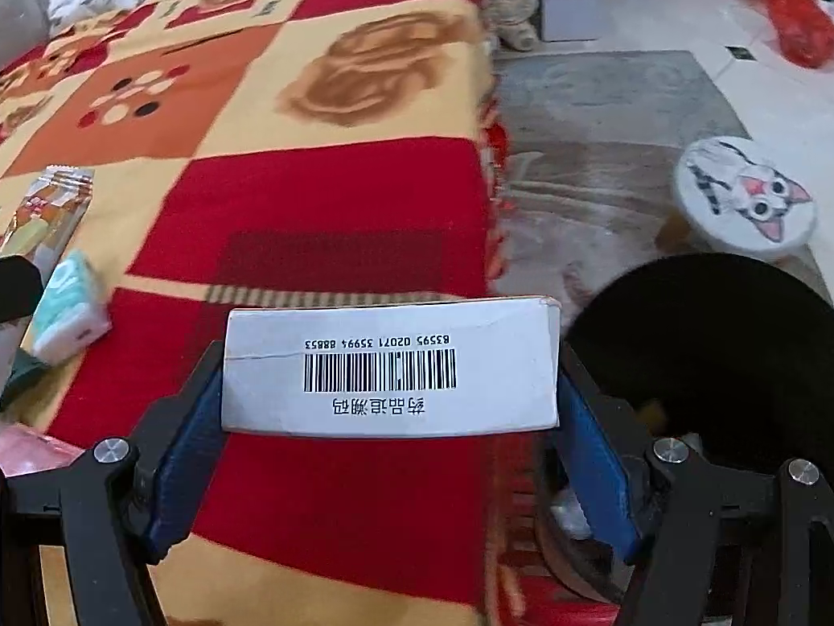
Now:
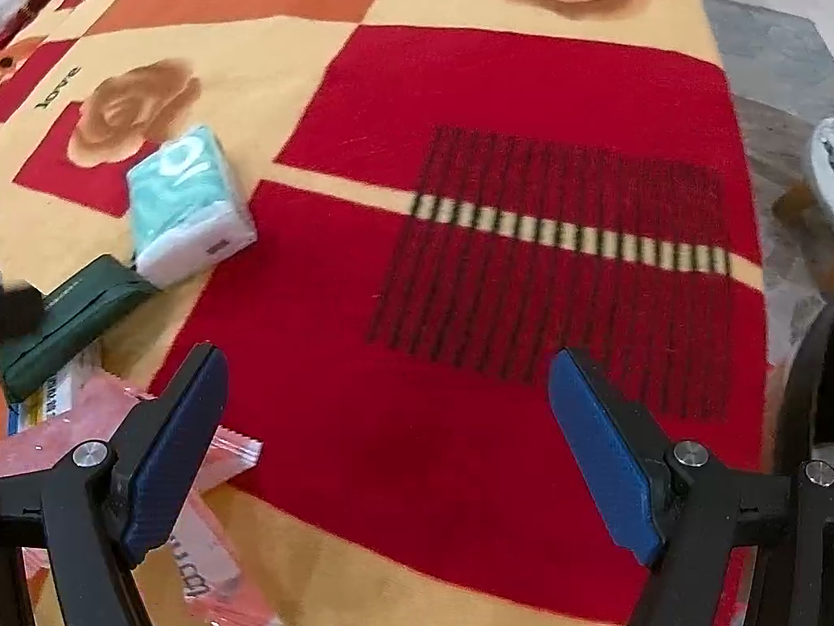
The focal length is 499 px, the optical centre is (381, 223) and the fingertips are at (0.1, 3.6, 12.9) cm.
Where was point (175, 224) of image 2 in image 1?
[55, 321]
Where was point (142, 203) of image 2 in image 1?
[38, 308]
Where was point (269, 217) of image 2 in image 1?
[120, 312]
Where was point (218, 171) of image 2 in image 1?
[83, 283]
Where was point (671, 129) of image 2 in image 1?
[409, 205]
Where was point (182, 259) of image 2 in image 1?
[62, 345]
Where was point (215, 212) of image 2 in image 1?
[78, 311]
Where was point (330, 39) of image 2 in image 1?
[171, 174]
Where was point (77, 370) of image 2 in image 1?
[1, 425]
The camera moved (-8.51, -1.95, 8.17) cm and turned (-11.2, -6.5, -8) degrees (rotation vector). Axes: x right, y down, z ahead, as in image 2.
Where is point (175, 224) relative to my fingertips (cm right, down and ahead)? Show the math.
In image 1: (55, 321)
Lens distortion: too large to triangulate
Depth: about 19.9 cm
Right of the camera: about -8.7 cm
Down from the camera: about 0.1 cm
Offset = (right, down, depth) - fingertips = (-8.7, 0.1, 19.9) - (0.1, 3.6, 12.9) = (-8.8, -3.5, 7.0) cm
Is that point where the fingertips would close? no
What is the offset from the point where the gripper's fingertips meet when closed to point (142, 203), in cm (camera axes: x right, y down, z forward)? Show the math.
In image 1: (38, 308)
Lens distortion: too large to triangulate
Depth: about 21.6 cm
Right of the camera: about -11.3 cm
Down from the camera: about -0.9 cm
Offset = (right, down, depth) - fingertips = (-11.3, -0.9, 21.6) - (0.1, 3.6, 12.9) = (-11.4, -4.5, 8.7) cm
Is that point where the fingertips would close? no
